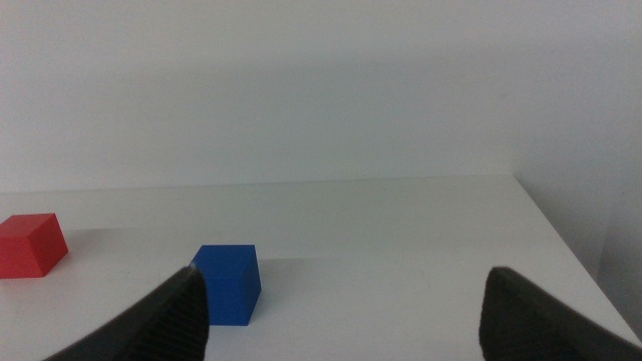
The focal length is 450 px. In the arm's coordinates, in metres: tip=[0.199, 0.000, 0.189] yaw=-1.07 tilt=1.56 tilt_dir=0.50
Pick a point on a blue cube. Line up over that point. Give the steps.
Blue cube: pixel (226, 284)
Where the gripper would land: below the image
Gap right in the image ≈ -0.095 m
Gap up in the image ≈ 0.217 m
Image right, in the arm's axes = (cos(yaw), sin(yaw)) = (cos(-1.07), sin(-1.07)) = (0.480, -0.877)
Image up, in the arm's axes = (-sin(yaw), cos(yaw)) = (0.877, 0.480)
Move = gap right × image right + gap up × image up = -0.095 × (0.480, -0.877) + 0.217 × (0.877, 0.480) = (0.145, 0.187) m
Target = tip + move = (0.199, 0.000) + (0.145, 0.187) = (0.344, 0.187) m
Length of the move = √(0.145² + 0.187²) = 0.237 m
Lined up before moving (within 0.02 m)? 0.237 ≥ 0.02, so no
